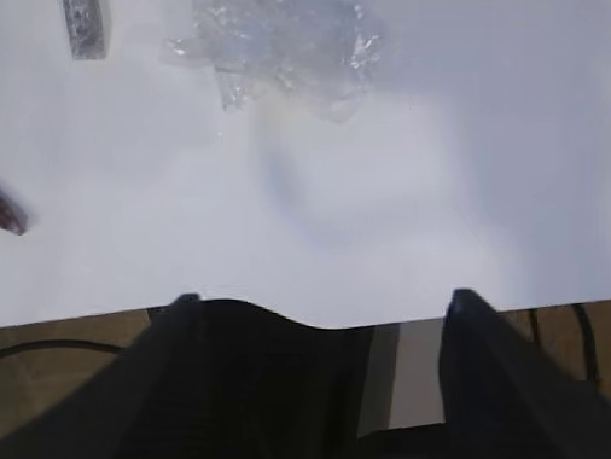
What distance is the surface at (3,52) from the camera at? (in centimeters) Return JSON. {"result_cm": 30.7}
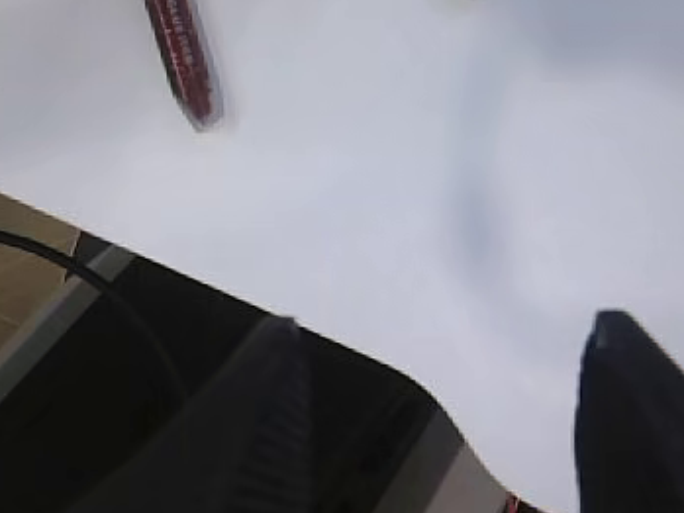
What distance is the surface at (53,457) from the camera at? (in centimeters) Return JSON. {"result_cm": 61.9}
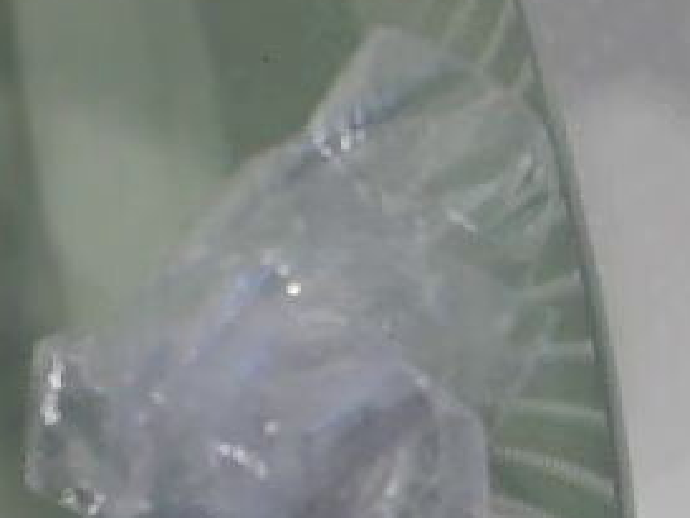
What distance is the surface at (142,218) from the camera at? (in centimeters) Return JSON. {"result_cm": 28.4}
